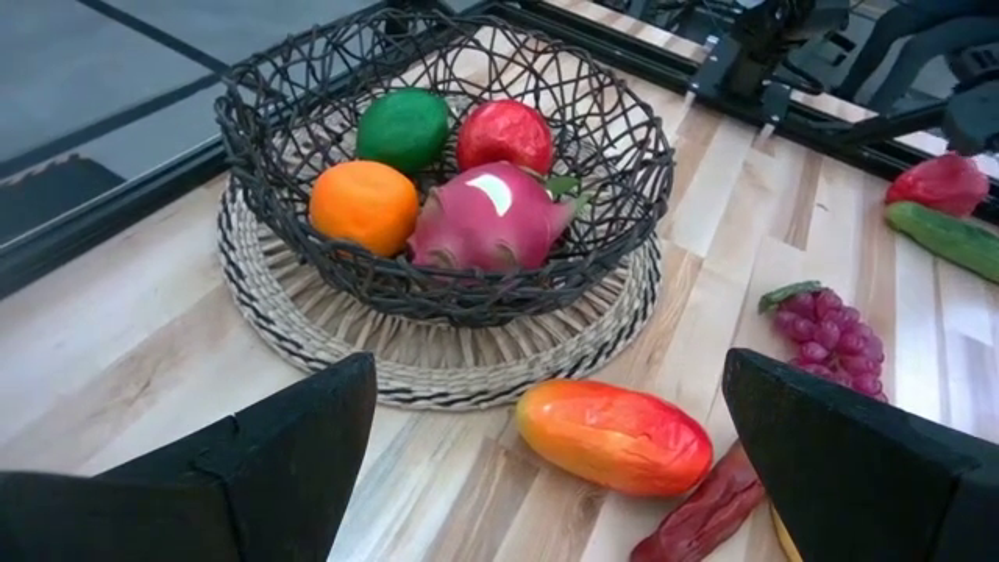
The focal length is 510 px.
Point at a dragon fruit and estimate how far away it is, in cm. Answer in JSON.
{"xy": [490, 224], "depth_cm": 31.2}
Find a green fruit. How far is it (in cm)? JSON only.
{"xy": [403, 122], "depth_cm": 42.1}
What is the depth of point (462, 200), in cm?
31.7
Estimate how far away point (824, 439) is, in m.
0.076
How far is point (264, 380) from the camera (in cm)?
32.6
